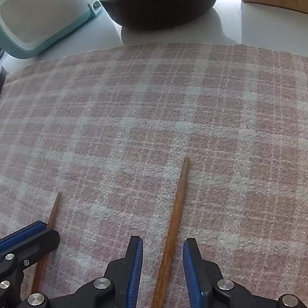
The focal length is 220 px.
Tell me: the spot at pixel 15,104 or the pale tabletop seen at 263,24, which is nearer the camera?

pale tabletop seen at 263,24

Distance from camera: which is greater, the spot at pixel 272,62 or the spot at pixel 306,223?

spot at pixel 272,62

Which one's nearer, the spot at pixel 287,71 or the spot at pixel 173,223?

spot at pixel 173,223

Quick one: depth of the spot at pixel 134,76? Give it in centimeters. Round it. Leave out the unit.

21

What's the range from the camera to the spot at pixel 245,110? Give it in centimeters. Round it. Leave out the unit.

16

